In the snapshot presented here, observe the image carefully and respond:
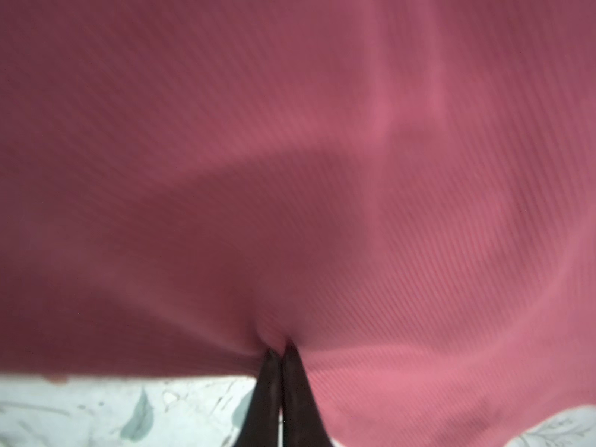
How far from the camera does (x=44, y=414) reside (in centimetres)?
8.5

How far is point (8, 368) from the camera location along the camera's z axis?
0.077m

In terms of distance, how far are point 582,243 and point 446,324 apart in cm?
4.3

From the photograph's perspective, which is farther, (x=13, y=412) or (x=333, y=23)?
(x=13, y=412)

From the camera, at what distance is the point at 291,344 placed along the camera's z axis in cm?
9.3

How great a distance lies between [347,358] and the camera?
9.8 cm

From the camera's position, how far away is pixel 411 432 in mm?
126

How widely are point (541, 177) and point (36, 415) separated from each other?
0.172m

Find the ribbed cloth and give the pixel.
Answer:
(295,174)

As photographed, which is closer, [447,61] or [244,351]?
[447,61]

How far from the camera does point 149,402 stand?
0.304 feet

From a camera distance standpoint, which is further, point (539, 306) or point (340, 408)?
point (340, 408)

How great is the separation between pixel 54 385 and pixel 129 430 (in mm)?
32

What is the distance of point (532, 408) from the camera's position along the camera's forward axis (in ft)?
0.408

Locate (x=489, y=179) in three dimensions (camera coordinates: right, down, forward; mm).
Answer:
(50, -11, 68)

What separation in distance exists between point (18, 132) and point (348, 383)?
129 millimetres

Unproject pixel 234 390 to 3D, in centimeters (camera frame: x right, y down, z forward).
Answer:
(-2.5, 6.1, 9.8)

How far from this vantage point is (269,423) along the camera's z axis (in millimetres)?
62
